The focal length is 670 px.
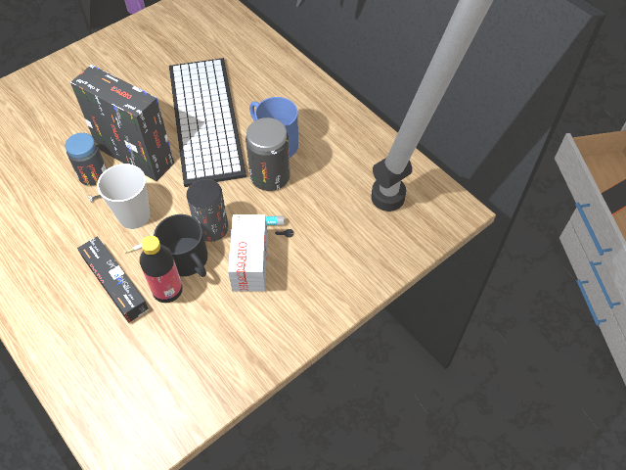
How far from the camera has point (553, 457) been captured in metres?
1.97

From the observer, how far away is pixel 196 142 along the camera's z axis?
143.8cm

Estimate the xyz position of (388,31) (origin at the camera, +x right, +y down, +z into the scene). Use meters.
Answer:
(0.158, -0.423, 1.396)

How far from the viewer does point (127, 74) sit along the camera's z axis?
1.57 metres

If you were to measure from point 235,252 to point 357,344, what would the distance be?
3.407ft

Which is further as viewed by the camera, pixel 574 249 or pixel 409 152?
pixel 574 249

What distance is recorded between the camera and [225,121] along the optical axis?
4.820 ft

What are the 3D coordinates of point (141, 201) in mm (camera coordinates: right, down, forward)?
(-326, -64, 1271)

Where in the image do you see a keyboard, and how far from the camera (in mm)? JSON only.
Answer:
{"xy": [205, 122], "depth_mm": 1471}

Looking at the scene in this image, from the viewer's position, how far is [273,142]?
1.28m

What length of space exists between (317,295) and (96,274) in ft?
1.34

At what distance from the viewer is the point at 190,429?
3.658 feet

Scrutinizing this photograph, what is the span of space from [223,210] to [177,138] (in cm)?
28.8

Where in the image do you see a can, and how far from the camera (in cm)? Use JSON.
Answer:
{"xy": [208, 209], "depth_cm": 122.4}

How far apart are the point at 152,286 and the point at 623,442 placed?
154.0 centimetres

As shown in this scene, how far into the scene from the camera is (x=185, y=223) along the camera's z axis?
1277mm

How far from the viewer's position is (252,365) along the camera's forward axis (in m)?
1.18

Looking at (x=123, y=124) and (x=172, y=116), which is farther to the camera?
(x=172, y=116)

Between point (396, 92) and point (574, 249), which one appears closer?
point (396, 92)
